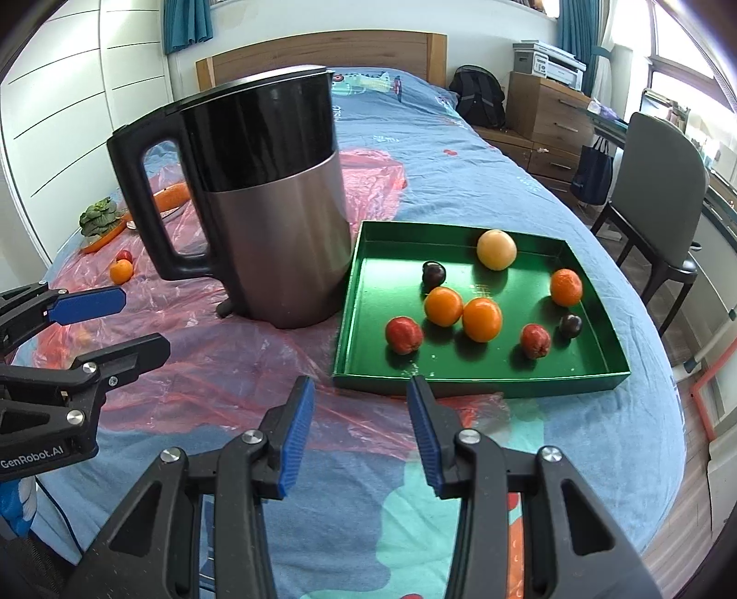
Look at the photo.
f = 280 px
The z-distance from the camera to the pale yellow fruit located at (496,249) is 30.5 cm.
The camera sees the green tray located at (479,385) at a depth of 20.3 cm.
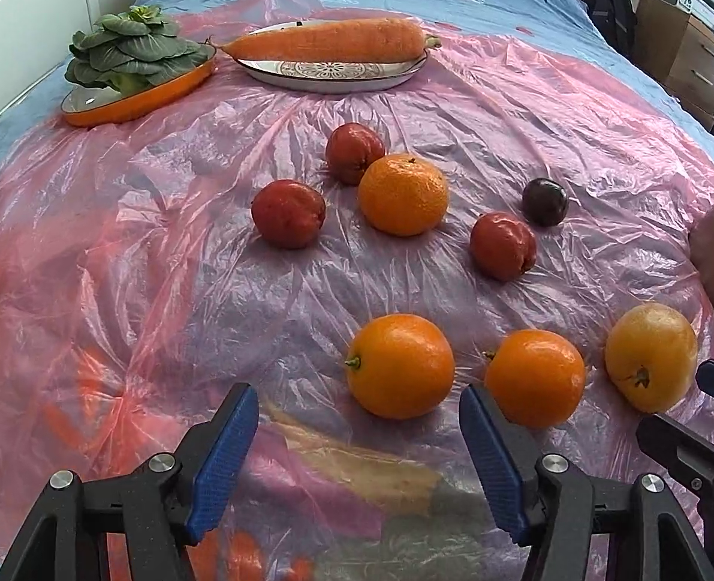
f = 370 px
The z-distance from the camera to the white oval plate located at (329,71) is 27.7 cm.
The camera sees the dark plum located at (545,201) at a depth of 18.2 cm.
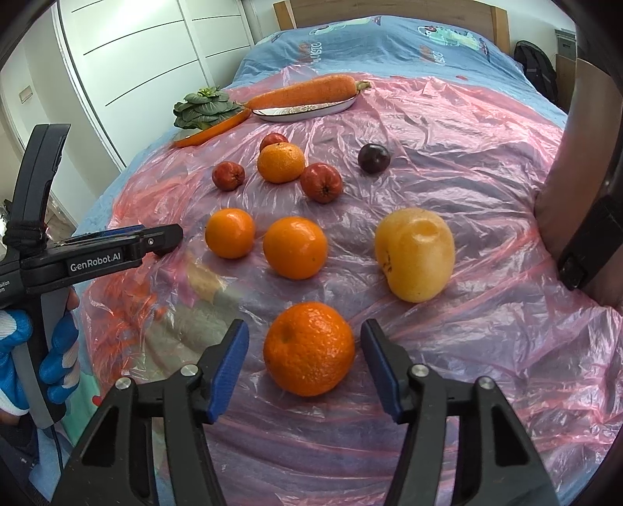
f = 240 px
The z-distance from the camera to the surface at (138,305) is 16.2 cm.
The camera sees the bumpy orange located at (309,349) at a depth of 9.6 cm.
